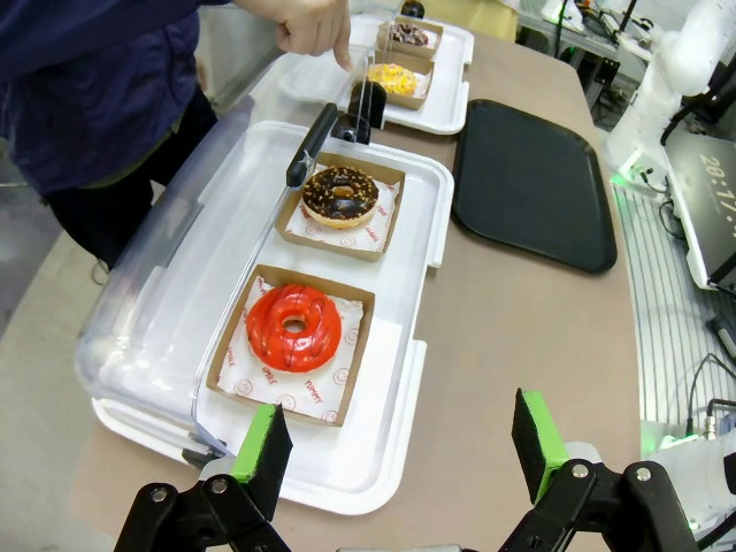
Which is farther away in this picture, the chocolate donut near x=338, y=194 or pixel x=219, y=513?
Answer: The chocolate donut near x=338, y=194
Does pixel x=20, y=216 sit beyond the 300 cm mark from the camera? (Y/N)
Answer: N
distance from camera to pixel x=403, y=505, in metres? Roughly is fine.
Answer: Approximately 0.35 m
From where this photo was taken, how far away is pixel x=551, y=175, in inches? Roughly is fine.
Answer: Approximately 25 in
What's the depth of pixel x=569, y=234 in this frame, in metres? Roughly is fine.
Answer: Approximately 0.56 m
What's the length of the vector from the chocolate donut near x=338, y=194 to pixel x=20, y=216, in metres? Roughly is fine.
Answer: Approximately 1.95 m
